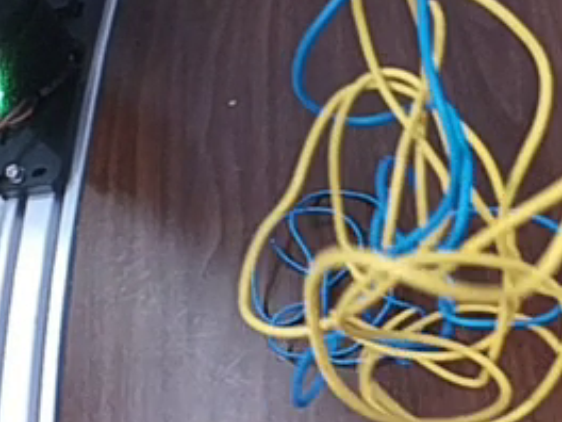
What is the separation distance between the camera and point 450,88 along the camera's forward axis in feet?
1.364

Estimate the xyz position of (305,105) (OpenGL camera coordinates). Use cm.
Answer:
(1.5, 6.4, -43.8)

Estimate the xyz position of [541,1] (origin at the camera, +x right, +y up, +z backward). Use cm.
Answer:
(16.6, 13.5, -42.9)

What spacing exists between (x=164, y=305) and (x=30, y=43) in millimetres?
198

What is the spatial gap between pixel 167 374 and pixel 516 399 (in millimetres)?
180

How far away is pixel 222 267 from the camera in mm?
401

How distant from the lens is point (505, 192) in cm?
36.3

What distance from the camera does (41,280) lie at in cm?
42.9

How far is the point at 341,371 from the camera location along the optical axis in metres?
0.353

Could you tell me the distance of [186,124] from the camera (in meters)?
0.456

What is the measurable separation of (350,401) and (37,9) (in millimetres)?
313

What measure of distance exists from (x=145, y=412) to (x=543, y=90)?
0.286 metres

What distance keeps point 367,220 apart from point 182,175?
0.120 m

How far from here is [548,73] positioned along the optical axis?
398mm

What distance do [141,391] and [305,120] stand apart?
0.185 meters

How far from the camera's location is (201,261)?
0.407 m

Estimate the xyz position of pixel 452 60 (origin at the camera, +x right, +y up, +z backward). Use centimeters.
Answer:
(10.4, 9.1, -42.5)

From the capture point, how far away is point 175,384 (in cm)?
37.6
